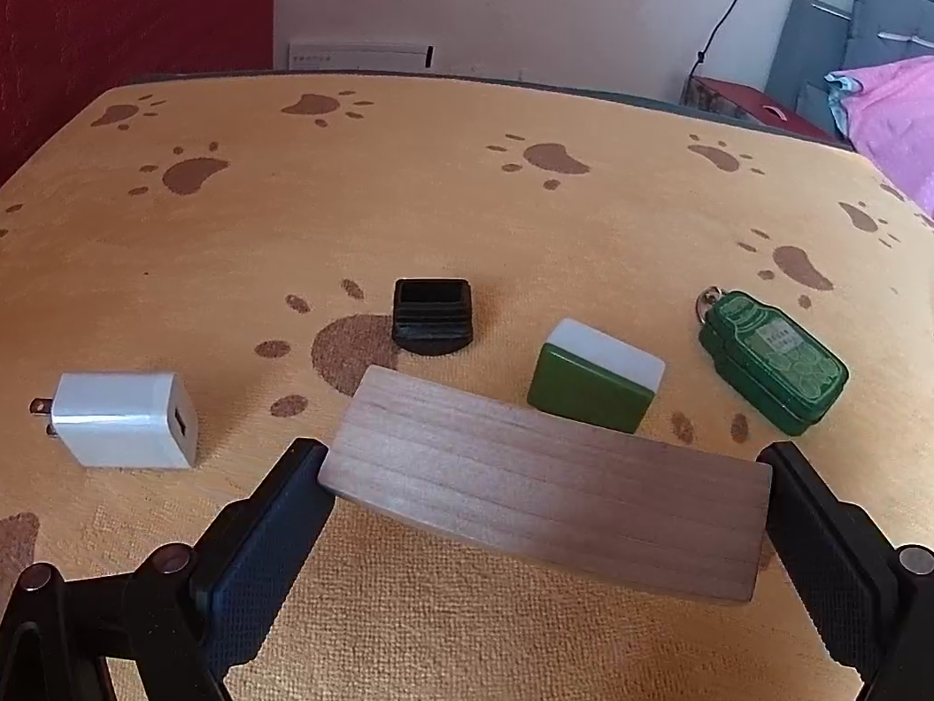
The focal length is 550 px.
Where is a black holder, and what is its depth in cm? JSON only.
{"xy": [433, 315], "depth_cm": 18.7}
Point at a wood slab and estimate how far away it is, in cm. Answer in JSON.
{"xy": [551, 487], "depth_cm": 10.1}
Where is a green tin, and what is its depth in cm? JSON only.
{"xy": [776, 368], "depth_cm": 20.0}
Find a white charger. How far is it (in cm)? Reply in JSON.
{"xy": [121, 421], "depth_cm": 11.7}
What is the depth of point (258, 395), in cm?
16.6
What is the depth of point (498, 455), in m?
0.105
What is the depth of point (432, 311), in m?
0.186
